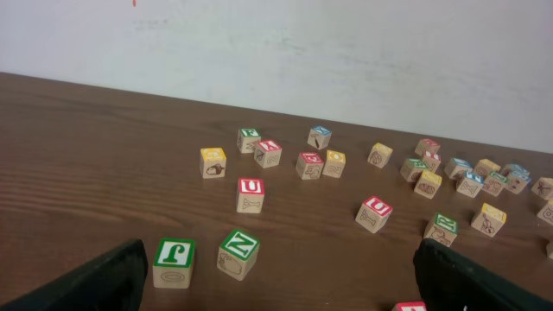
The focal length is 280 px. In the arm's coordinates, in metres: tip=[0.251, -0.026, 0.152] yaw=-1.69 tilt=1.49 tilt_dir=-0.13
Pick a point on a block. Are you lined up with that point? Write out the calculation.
Block: pixel (238, 249)
Spot straight below the gripper: below the picture
Error right in the picture ≈ -0.009 m
Error up in the picture ≈ 0.113 m
Picture right, in the arm's axes = (cos(yaw), sin(yaw)) = (cos(-1.69), sin(-1.69)) = (-0.119, -0.993)
Picture up, in the arm's axes = (-sin(yaw), cos(yaw)) = (0.993, -0.119)
Move = error right × picture right + error up × picture up = -0.009 × (-0.119, -0.993) + 0.113 × (0.993, -0.119) = (0.113, -0.005) m
Target = tip + move = (0.251, -0.026) + (0.113, -0.005) = (0.364, -0.031) m
Distance to move = √(0.113² + (-0.005)²) = 0.113 m
Lined up (within 0.02 m)? 0.113 ≥ 0.02, so no
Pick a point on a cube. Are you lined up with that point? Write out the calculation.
Cube: pixel (375, 211)
Spot straight below the gripper: below the picture
Error right in the picture ≈ 0.149 m
Error up in the picture ≈ 0.197 m
Picture right, in the arm's axes = (cos(yaw), sin(yaw)) = (cos(-1.69), sin(-1.69)) = (-0.119, -0.993)
Picture up, in the arm's axes = (-sin(yaw), cos(yaw)) = (0.993, -0.119)
Move = error right × picture right + error up × picture up = 0.149 × (-0.119, -0.993) + 0.197 × (0.993, -0.119) = (0.178, -0.171) m
Target = tip + move = (0.251, -0.026) + (0.178, -0.171) = (0.429, -0.197) m
Distance to move = √(0.178² + (-0.171)²) = 0.247 m
Lined up (within 0.02 m)? 0.247 ≥ 0.02, so no
